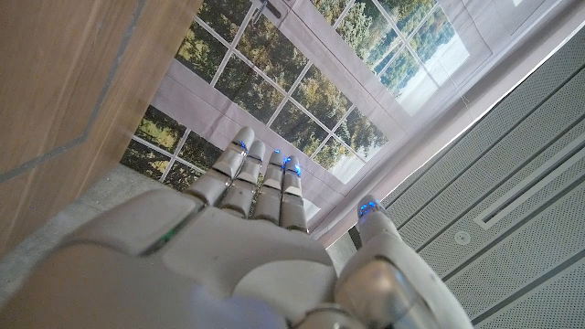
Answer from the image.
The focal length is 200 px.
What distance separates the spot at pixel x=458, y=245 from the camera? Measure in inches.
44.8 inches.
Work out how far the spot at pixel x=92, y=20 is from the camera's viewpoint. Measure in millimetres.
The depth is 243 millimetres.
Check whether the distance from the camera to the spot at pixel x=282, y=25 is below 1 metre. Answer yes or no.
Yes
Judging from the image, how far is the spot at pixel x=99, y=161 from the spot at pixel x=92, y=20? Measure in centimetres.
The distance is about 38.1 centimetres.
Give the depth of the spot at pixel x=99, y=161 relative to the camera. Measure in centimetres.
50.1 centimetres or so.
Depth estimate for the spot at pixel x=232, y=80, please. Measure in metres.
About 0.602 metres.
